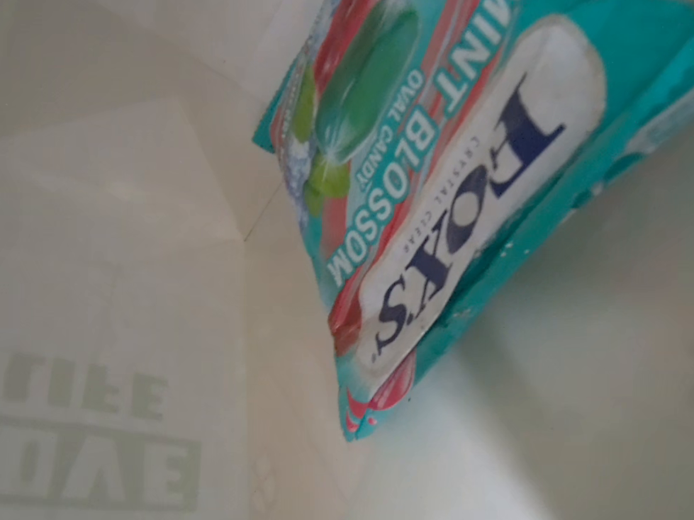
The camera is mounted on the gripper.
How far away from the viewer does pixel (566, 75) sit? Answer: 8.7cm.
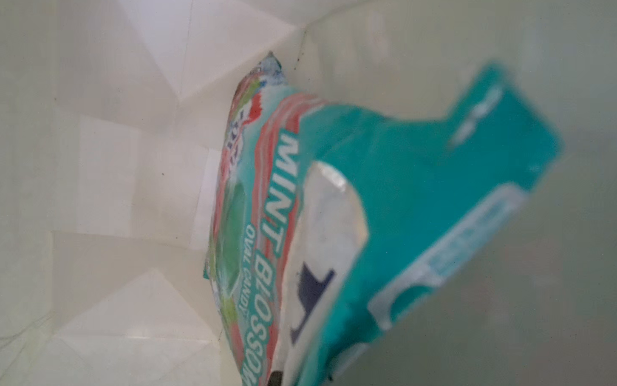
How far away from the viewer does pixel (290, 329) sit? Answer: 8.4cm.
